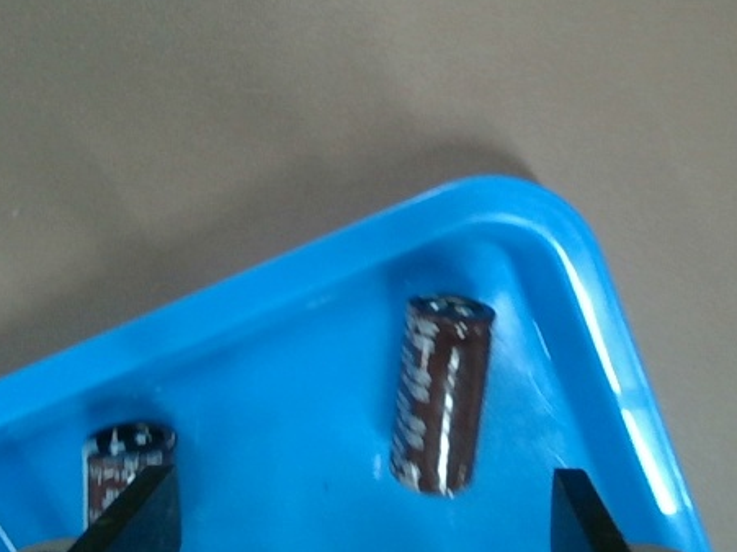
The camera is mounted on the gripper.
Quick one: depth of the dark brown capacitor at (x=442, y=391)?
About 7.6 inches
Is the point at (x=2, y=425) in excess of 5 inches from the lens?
Yep
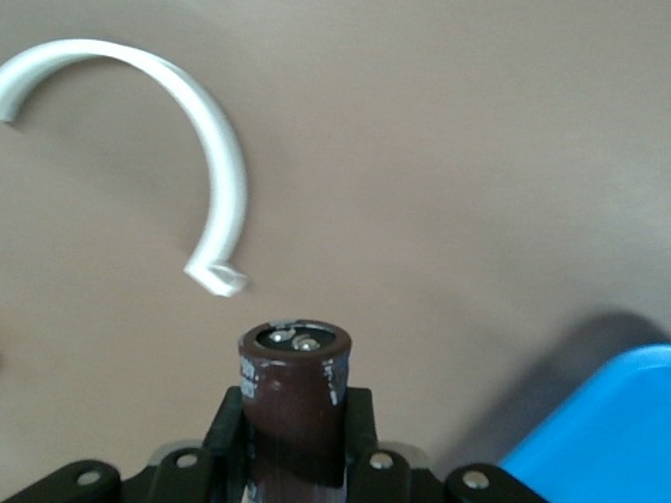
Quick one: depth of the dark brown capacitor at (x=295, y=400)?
About 5.5 inches
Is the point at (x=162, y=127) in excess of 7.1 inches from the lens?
Yep
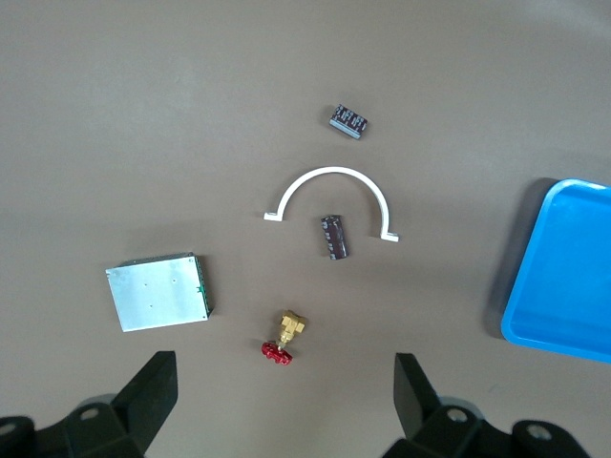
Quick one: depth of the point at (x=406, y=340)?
About 23.6 inches
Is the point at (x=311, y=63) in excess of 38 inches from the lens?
Nope
